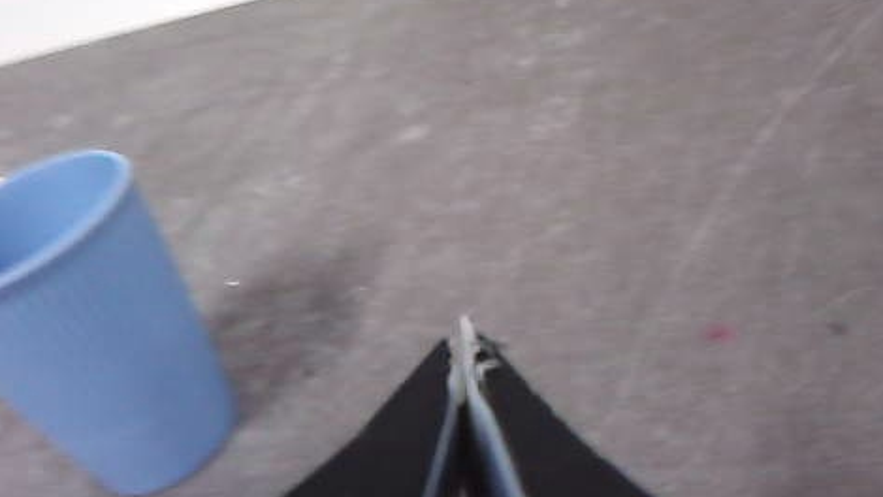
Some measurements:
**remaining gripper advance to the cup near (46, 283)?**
The cup near (46, 283): 10.9 cm.

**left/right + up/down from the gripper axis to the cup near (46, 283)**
You'd move 12.3 cm left and 4.2 cm down.

